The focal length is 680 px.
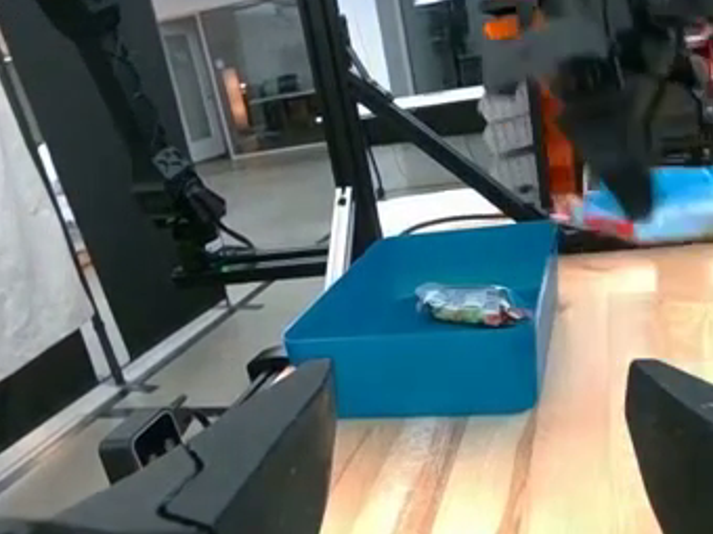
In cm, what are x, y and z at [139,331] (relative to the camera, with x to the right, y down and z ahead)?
(-93.2, 28.3, 303.9)

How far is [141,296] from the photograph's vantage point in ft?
10.051

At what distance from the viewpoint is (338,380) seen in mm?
492

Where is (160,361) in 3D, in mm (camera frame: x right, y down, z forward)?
(-862, 420, 3106)

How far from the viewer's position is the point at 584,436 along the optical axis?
1.357ft

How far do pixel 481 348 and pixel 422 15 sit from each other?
181.88 inches

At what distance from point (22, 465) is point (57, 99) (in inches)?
53.79

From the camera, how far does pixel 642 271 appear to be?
649 millimetres

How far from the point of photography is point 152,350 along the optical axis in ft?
10.180

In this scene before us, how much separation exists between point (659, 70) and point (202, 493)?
36.0cm

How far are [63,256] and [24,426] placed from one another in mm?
622

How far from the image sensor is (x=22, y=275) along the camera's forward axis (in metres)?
2.452

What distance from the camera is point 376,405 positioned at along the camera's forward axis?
1.606 feet

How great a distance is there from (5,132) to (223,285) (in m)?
1.867

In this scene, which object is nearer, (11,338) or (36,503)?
(36,503)

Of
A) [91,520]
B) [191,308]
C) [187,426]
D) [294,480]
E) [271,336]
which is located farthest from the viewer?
[191,308]

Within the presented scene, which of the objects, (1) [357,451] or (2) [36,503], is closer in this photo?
(1) [357,451]

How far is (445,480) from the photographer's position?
402 mm

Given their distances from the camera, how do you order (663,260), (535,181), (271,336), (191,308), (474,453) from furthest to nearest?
1. (191,308)
2. (271,336)
3. (535,181)
4. (663,260)
5. (474,453)

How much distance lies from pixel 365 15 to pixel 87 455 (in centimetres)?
348.3

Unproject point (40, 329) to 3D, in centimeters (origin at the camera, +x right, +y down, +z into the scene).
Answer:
(-111.2, 22.4, 251.2)

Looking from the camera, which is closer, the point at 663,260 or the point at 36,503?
the point at 663,260

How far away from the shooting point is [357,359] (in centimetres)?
48.1
